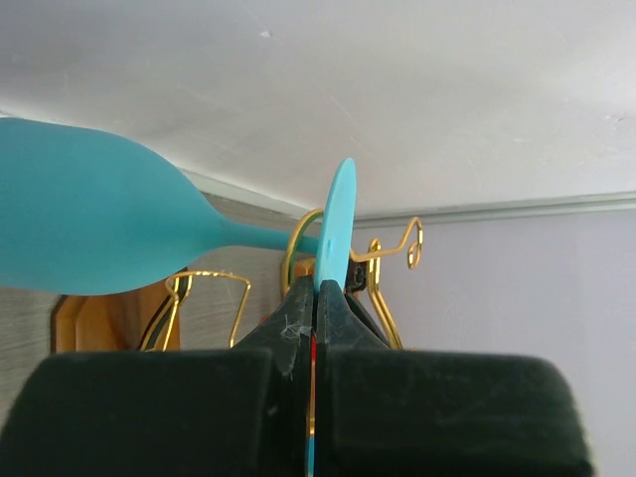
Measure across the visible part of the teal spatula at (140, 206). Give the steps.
Physical size ~ 6.1 cm
Edge pixels: (129, 290), (148, 149)
Size in pixels = sqrt((148 - 129)**2 + (290 - 149)**2) = 142 px
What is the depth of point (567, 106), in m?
0.339
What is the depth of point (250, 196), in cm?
60.2
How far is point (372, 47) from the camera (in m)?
0.242
